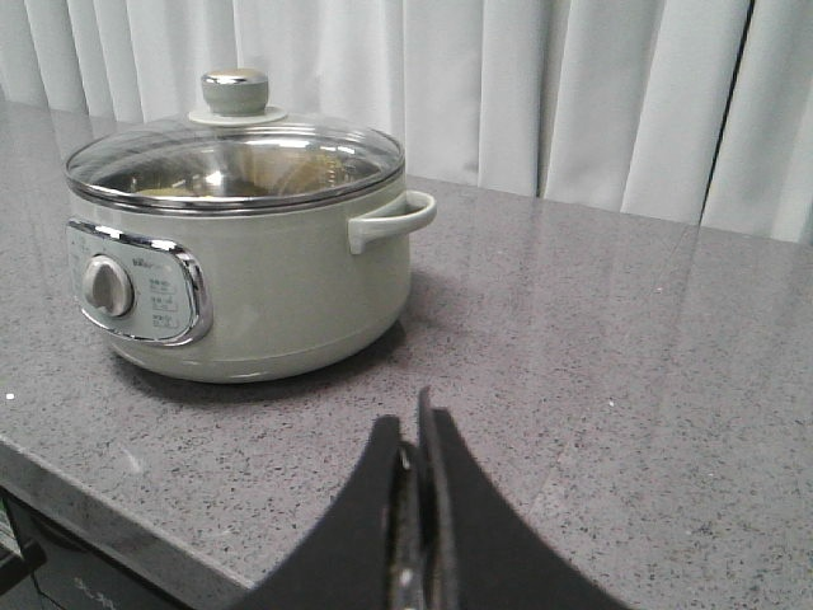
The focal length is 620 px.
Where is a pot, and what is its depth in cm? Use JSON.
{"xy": [241, 228], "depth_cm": 36.6}
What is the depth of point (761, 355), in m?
0.485
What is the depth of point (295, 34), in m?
0.918
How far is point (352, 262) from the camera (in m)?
0.408
